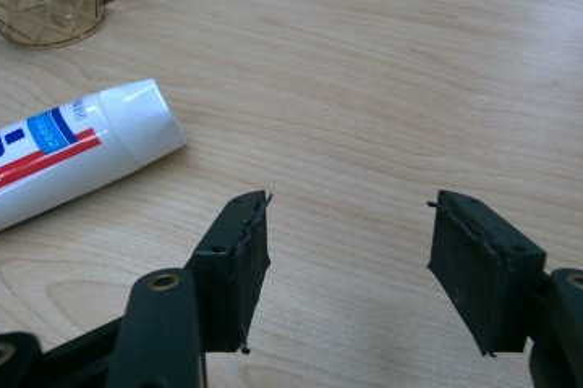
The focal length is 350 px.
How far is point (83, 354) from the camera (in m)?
0.06
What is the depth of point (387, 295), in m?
0.14
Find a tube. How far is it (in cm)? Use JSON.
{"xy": [55, 156], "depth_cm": 14.7}
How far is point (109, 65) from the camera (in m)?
0.23
